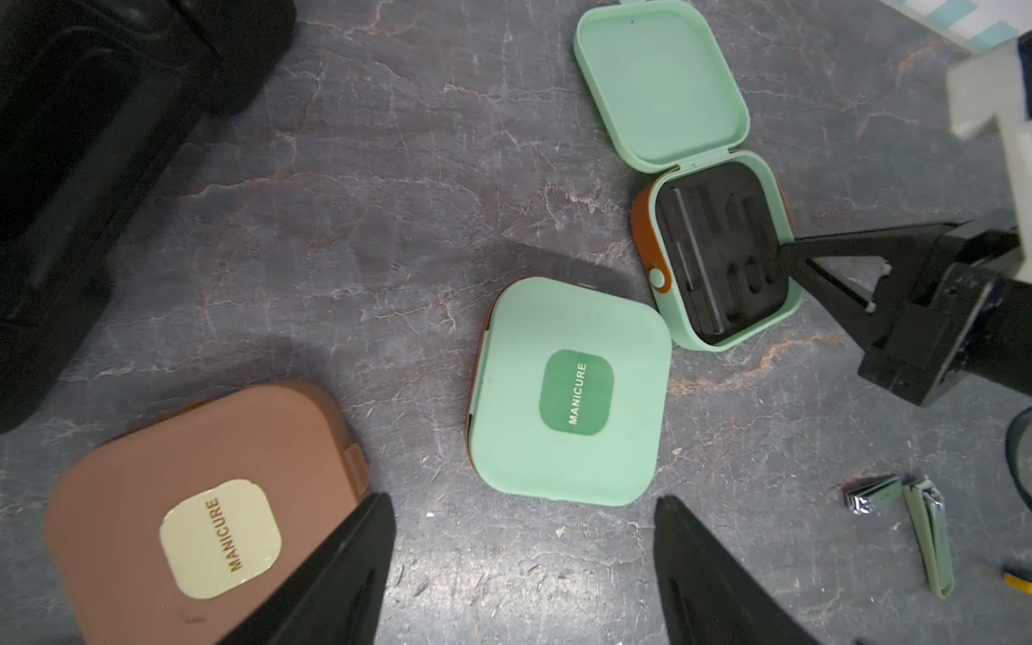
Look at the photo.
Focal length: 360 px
Could you tell me the width of the mint-green case at pixel <567, 399>?
(a) 7.5 cm (b) 5.2 cm (c) 3.6 cm (d) 10.8 cm
d
